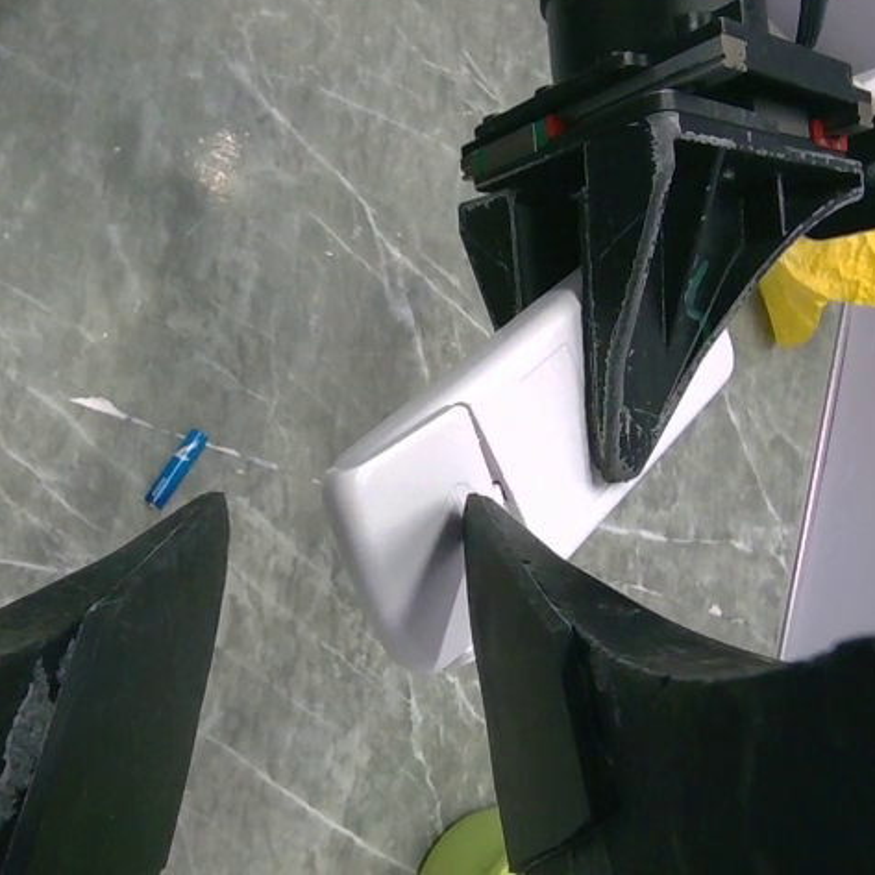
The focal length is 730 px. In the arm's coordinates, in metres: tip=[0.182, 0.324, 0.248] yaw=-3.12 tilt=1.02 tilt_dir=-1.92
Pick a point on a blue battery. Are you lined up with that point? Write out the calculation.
Blue battery: pixel (195, 441)
Going straight down, the gripper lands at: (340, 516)
Error right in the image ≈ 0.036 m (measured in the arm's xy plane; from this camera angle, the point appears left of the landing spot)
Error up in the image ≈ 0.020 m
Image right, in the arm's axes = (cos(yaw), sin(yaw)) = (cos(-3.12), sin(-3.12)) = (-1.000, -0.022)
Image up, in the arm's axes = (-sin(yaw), cos(yaw)) = (0.022, -1.000)
Move = error right × image right + error up × image up = 0.036 × (-1.000, -0.022) + 0.020 × (0.022, -1.000) = (-0.036, -0.021) m
Target = tip + move = (0.182, 0.324) + (-0.036, -0.021) = (0.146, 0.303) m
Length of the move = √((-0.036)² + (-0.021)²) = 0.042 m
Lined up (within 0.02 m)? 0.042 ≥ 0.02, so no
